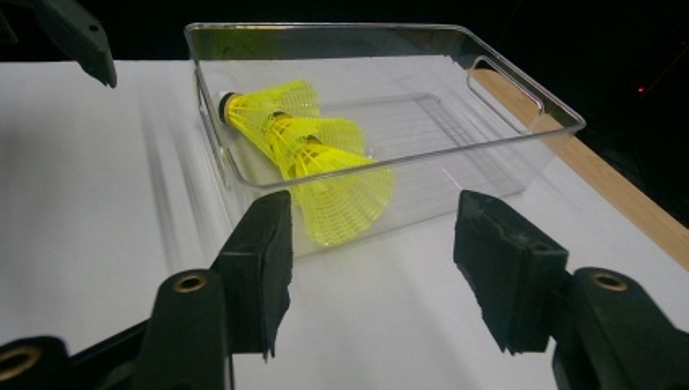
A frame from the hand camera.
The distance between the camera and the tray wall seen at (504, 166) comes out to 25.2 cm.
The distance between the camera and the shuttlecocks seen at (314, 160) comes out to 21.8 cm.
The distance between the camera and point (33, 69) comes out to 28.7 cm.
The distance between the camera and point (632, 49) comes out to 111.5 cm.
The distance between the camera and point (400, 181) comes out to 20.4 cm.
The distance between the camera and point (683, 186) comes out to 131.7 cm.
Point (239, 335) is at a depth of 7.0 cm.
